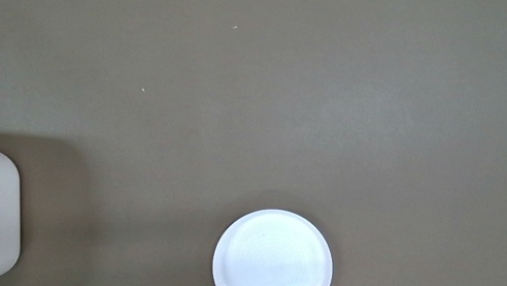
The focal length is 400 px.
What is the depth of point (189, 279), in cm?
63.8
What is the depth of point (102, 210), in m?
0.627
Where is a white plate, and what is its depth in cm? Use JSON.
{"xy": [272, 252], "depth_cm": 62.8}
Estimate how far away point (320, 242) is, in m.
0.618
